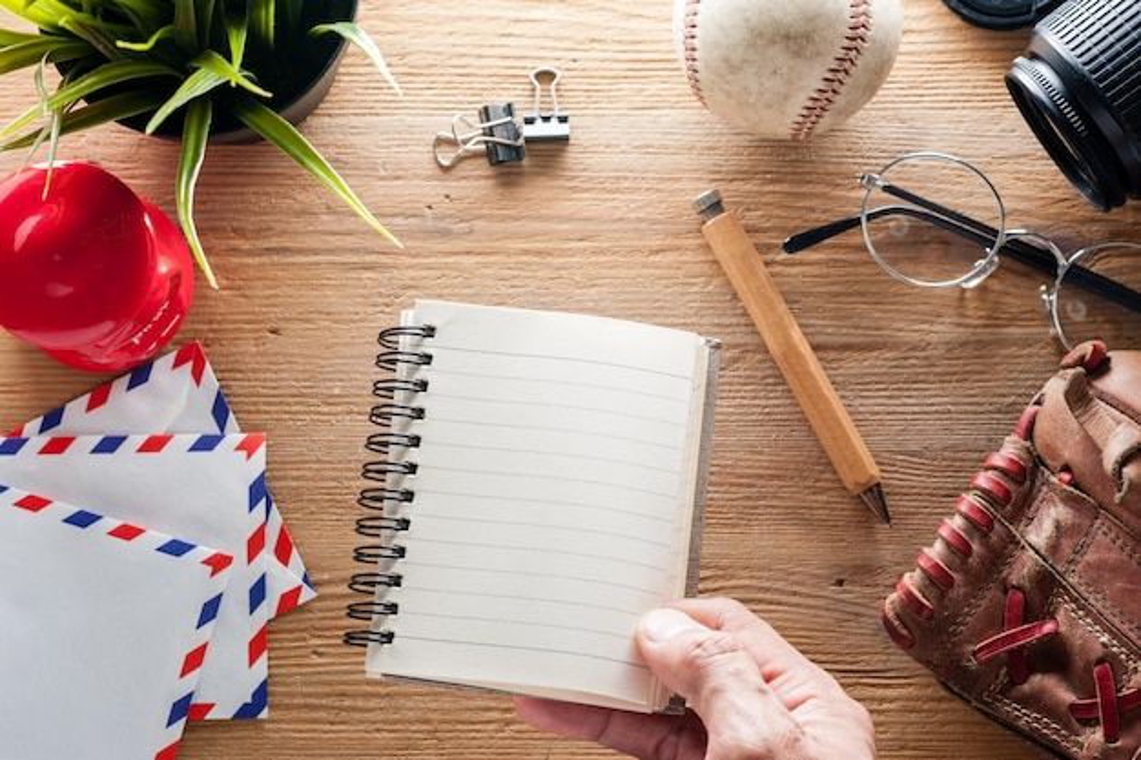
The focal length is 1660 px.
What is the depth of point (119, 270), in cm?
51.5
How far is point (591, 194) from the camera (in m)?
0.57
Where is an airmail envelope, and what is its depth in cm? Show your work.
Position in the image: (175, 412)
Endpoints: (117, 380), (314, 591)
Size in pixels = √((314 - 117)² + (591 - 380)²) = 289 px
Real size ≈ 9.8 cm
Distance from the camera = focal length · real size / size in pixels = 1660 · 9.8 / 289 = 56.3 cm
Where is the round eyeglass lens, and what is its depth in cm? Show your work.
Position in the image: (932, 221)
Endpoints: (861, 179), (996, 259)
Size in pixels = √((996 - 861)² + (259 - 179)²) = 157 px
Real size ≈ 5.4 cm
Distance from the camera = focal length · real size / size in pixels = 1660 · 5.4 / 157 = 57.1 cm
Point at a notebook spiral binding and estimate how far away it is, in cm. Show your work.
Position in the image: (385, 485)
Endpoints: (363, 646), (407, 325)
Size in pixels = √((407 - 363)² + (646 - 325)²) = 324 px
Real size ≈ 10.1 cm
Distance from the camera = focal length · real size / size in pixels = 1660 · 10.1 / 324 = 51.7 cm
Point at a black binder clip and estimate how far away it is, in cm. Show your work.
Position in the image: (482, 137)
Endpoints: (432, 148), (522, 130)
Size in pixels = √((522 - 432)² + (148 - 130)²) = 92 px
Real size ≈ 3.1 cm
Distance from the camera = focal length · real size / size in pixels = 1660 · 3.1 / 92 = 55.9 cm
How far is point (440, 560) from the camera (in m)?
0.51
